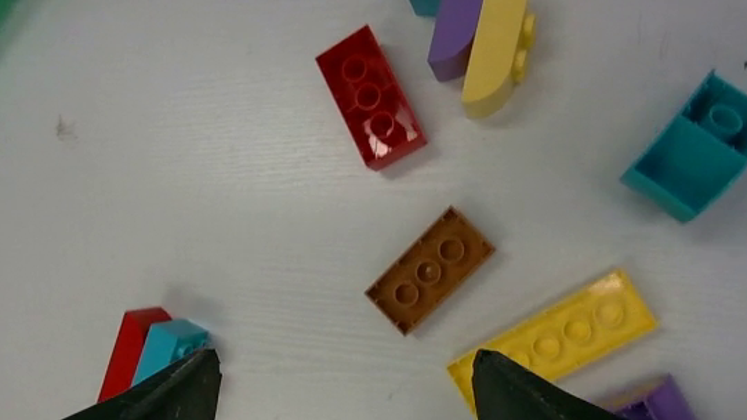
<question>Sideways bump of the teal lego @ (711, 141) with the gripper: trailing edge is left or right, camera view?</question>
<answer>Left</answer>
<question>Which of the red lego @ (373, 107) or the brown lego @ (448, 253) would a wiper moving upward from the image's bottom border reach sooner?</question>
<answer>The brown lego</answer>
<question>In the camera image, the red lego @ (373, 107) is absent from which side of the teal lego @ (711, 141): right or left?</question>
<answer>Right</answer>
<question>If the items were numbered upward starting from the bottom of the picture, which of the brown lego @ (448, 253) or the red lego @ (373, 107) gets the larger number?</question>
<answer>The red lego</answer>
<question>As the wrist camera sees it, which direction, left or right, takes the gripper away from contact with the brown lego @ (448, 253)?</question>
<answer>Left</answer>
